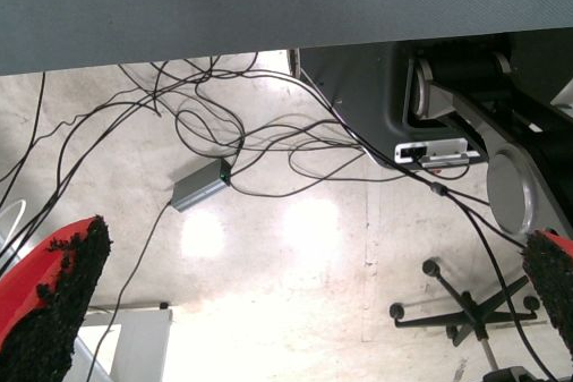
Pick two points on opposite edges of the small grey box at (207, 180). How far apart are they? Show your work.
True size ≈ 21.4 cm
Opposite edges: (171, 200), (230, 168)
Apparent size = √((230 − 171)² + (200 − 168)²) = 67 px
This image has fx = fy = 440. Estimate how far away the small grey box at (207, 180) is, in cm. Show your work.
Distance = focal length × true size ÷ apparent size = 440 × 21.4 ÷ 67 = 140.5 cm
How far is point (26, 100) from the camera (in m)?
1.252
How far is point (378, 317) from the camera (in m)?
2.113
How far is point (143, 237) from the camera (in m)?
1.645
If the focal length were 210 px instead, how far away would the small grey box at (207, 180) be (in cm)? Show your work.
Distance = focal length × true size ÷ apparent size = 210 × 21.4 ÷ 67 = 67.1 cm
